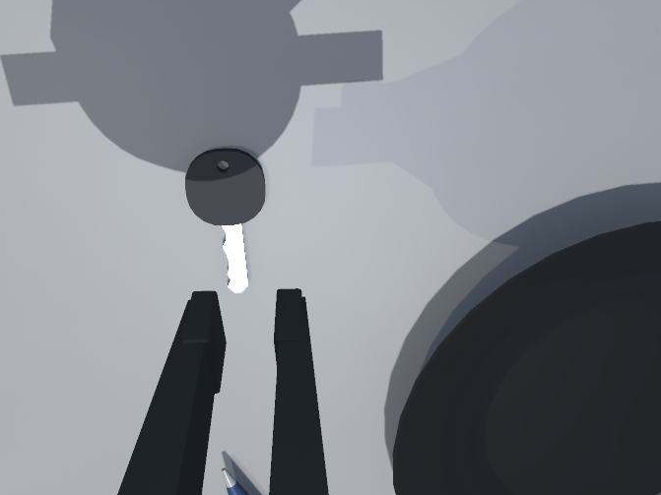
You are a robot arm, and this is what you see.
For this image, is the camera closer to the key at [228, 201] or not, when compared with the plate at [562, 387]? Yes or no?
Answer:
yes
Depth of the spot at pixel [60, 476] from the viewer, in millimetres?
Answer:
Depth: 277 mm.
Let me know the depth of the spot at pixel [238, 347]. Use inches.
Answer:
Its depth is about 10.2 in.
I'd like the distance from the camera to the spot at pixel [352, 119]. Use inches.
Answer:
About 8.8 in from the camera.
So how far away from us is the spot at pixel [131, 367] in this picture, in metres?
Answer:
The depth is 0.258 m.
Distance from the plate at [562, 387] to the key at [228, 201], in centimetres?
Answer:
roughly 16.0 cm
